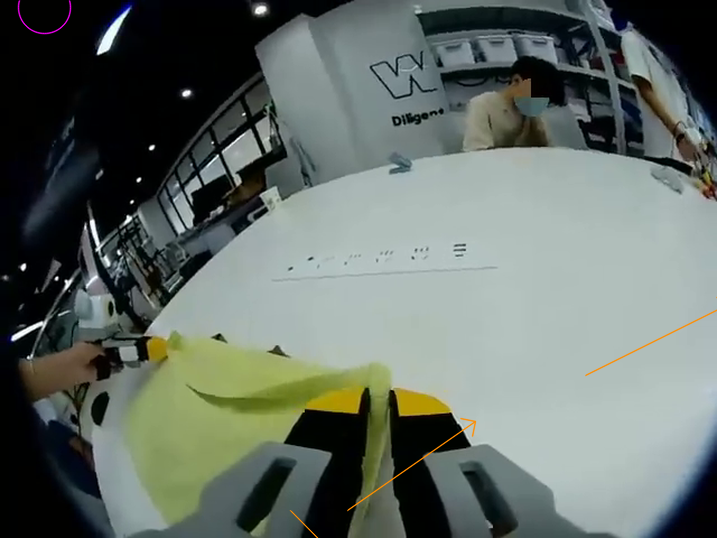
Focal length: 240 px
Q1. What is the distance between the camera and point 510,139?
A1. 74.2 centimeters

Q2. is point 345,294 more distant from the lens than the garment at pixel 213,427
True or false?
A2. True

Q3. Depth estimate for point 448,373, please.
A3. 13.9 centimeters

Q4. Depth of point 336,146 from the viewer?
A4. 206.7 centimeters

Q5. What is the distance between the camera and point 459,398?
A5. 12.2 centimeters

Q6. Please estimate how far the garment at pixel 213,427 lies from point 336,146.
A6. 242.8 centimeters

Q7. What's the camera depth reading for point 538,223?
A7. 22.9 centimeters

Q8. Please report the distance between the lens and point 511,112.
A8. 66.8 centimeters

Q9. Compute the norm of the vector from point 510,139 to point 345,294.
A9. 100.2 centimeters

